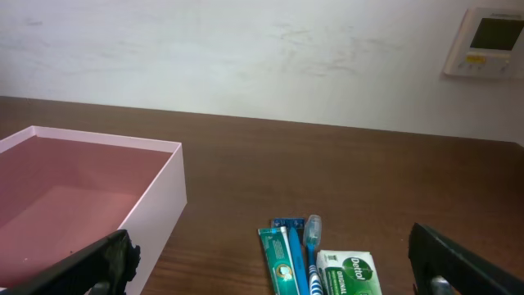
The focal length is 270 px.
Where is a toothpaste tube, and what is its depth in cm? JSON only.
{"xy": [273, 236], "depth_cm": 30.6}
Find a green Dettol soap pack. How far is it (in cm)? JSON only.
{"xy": [346, 266], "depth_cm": 25.1}
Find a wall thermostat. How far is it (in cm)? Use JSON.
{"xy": [486, 52], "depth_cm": 53.3}
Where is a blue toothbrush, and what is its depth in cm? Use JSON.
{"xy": [313, 224], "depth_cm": 30.7}
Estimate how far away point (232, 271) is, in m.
0.273
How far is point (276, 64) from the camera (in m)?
0.577
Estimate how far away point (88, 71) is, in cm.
61.1
